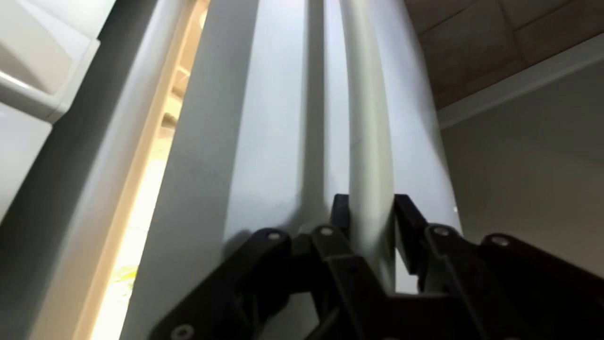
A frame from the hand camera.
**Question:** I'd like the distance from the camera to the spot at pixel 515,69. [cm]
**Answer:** about 117.8 cm

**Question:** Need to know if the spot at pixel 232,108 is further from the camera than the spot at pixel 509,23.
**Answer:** no

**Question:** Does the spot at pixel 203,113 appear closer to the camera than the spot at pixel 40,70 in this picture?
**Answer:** yes

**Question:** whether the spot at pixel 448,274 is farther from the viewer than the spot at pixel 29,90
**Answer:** no

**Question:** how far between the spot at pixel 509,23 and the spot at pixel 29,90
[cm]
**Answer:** about 120.1 cm

